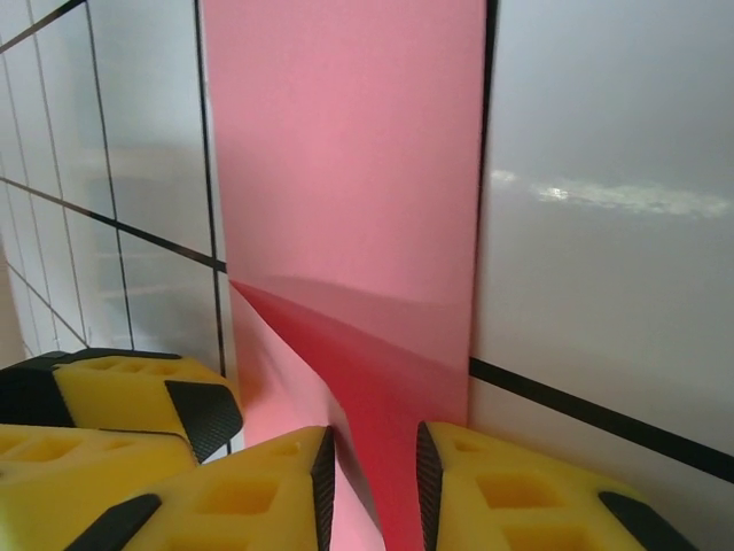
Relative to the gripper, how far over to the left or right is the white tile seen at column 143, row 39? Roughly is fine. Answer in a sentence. The left-right offset of the white tile seen at column 143, row 39 with respect to the end effector is 8 centimeters to the left.
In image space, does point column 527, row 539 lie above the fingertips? No.
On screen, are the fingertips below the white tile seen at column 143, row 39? Yes.
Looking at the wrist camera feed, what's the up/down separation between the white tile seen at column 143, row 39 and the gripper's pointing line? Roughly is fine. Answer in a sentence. The gripper's vertical error to the white tile seen at column 143, row 39, expressed in its own frame, is 8 centimeters up.
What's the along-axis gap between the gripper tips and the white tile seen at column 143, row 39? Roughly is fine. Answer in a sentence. Projected onto the approach axis, the distance from the fingertips to the white tile seen at column 143, row 39 comes to 12 centimeters.
